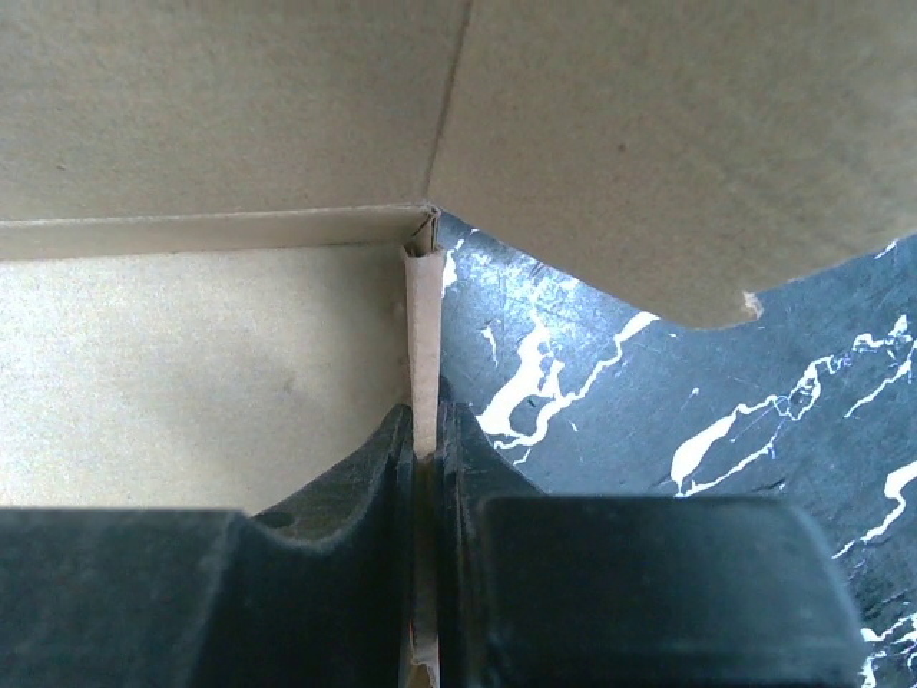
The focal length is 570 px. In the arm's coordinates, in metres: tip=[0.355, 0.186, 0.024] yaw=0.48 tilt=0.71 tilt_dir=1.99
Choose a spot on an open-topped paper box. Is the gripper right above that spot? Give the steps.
Open-topped paper box: at (247, 371)
Where the gripper would land: (428, 412)
Offset right in the picture ~ -0.050 m
Offset up in the picture ~ 0.009 m
Picture right, in the arm's axes = (cos(yaw), sin(yaw)) = (cos(0.48), sin(0.48)) = (0.887, 0.462)
Picture up, in the arm's axes = (-sin(yaw), cos(yaw)) = (-0.462, 0.887)
Move = offset right * picture right + offset up * picture up = -0.050 * (0.887, 0.462) + 0.009 * (-0.462, 0.887) = (-0.049, -0.015) m
Goal = tip + move = (0.355, 0.186) + (-0.049, -0.015) = (0.306, 0.171) m
Distance to move = sqrt((-0.049)**2 + (-0.015)**2) = 0.051 m
Lined up (within 0.02 m)? 0.051 >= 0.02, so no
